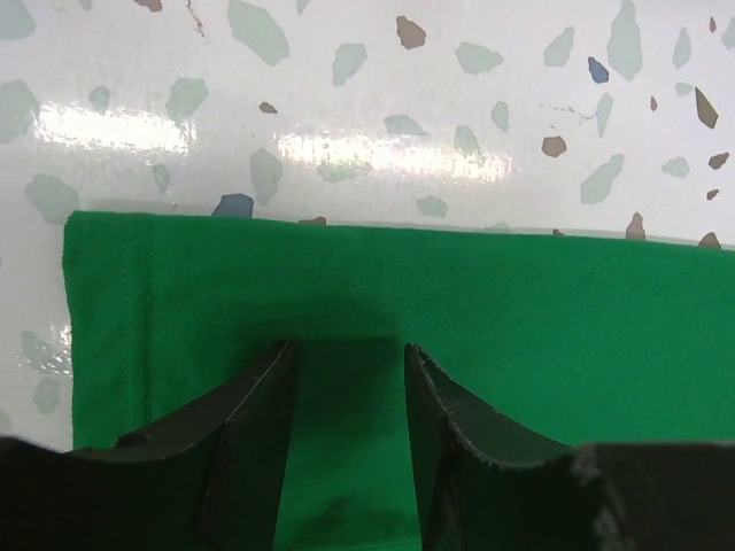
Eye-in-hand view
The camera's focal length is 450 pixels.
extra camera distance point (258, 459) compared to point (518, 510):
4.6 cm
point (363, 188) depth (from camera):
14.9 cm
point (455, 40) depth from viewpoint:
14.7 cm
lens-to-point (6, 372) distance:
13.2 cm
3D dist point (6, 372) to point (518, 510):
15.0 cm
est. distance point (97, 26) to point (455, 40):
10.7 cm
